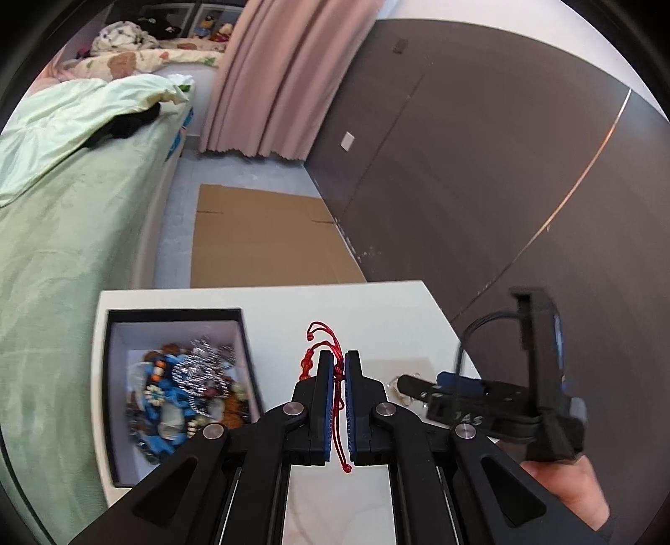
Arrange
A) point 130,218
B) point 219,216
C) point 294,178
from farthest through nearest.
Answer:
point 294,178, point 219,216, point 130,218

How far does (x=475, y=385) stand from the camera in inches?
8.91

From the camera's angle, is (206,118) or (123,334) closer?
(123,334)

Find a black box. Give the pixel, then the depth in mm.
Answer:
(180, 312), 159 mm

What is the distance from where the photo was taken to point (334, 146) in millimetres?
1289

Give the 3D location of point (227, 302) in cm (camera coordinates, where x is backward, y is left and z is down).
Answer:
(-24.3, 11.0, 1.1)

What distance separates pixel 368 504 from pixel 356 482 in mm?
25

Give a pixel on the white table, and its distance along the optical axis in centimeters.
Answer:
(377, 306), 33.0 centimeters

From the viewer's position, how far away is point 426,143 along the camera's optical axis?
0.78 meters

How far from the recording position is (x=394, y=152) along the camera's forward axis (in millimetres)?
914

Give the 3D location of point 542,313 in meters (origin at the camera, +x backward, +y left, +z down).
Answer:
(-0.130, -0.135, 0.015)

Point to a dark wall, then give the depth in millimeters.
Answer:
(482, 168), 611 millimeters

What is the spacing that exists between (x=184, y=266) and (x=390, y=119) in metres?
1.00

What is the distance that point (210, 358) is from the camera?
6.85 inches

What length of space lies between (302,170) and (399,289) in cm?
148.3

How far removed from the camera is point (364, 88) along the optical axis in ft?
3.41

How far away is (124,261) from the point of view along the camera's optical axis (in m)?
0.28

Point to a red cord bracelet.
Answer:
(339, 372)

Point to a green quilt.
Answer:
(63, 210)

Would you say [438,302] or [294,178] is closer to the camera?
[438,302]

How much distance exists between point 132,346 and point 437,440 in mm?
215

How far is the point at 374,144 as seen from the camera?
1014 mm
